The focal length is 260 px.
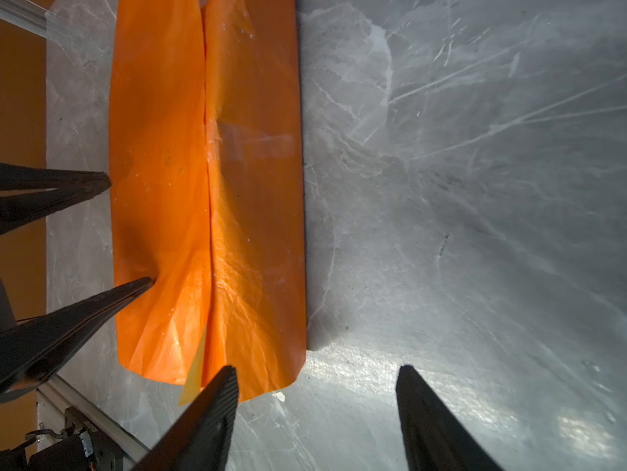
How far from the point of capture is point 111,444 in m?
0.390

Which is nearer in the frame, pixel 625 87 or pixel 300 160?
pixel 625 87

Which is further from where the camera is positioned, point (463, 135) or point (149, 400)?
point (149, 400)

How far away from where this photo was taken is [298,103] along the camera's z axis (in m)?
0.200

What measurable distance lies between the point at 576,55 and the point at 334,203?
143mm

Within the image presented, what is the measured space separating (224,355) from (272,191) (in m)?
0.097

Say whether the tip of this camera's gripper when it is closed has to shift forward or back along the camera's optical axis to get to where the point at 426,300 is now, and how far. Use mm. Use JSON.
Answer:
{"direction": "forward", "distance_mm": 64}

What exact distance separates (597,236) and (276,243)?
16.4 cm

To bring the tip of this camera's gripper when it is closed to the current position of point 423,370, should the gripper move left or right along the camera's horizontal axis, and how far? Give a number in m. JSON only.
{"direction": "right", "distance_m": 0.066}

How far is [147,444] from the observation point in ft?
1.121

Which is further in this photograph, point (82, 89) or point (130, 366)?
point (82, 89)

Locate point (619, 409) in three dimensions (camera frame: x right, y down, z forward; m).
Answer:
(0.137, 0.072, 0.118)

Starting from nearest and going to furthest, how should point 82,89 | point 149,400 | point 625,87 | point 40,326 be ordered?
point 625,87
point 40,326
point 149,400
point 82,89

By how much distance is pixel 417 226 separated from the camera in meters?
0.162

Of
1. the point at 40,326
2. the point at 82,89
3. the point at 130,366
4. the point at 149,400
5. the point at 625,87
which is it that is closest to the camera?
the point at 625,87

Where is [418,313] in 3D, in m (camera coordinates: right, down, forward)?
(0.065, 0.045, 0.163)

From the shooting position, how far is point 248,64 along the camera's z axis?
0.533 ft

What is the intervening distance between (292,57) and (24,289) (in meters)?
0.752

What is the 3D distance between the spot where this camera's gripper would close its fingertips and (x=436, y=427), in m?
0.042

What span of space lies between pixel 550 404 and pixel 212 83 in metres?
0.239

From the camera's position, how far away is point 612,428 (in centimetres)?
11.9

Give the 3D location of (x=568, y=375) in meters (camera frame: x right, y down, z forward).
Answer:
(0.123, 0.062, 0.127)

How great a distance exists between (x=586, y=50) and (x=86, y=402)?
70.3cm

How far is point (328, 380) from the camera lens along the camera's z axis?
198 mm

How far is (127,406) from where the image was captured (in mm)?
371

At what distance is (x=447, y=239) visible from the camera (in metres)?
0.154

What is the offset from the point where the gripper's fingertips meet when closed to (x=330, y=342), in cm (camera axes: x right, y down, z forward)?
(1.1, 2.5, 10.0)
